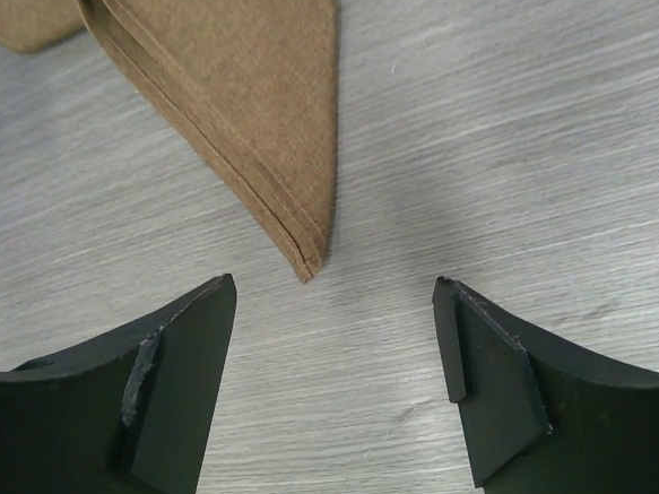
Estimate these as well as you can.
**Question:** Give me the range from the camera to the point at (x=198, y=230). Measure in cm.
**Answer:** Looks like 27.4 centimeters.

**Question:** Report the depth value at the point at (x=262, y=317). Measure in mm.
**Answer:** It's 264 millimeters away.

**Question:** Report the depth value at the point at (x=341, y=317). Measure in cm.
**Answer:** Estimated at 24.8 centimeters.

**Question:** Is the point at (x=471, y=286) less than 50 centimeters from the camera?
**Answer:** yes

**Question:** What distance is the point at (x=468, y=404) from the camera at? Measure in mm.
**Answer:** I'd say 118 millimeters.

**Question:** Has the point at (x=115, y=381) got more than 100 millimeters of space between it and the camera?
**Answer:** no

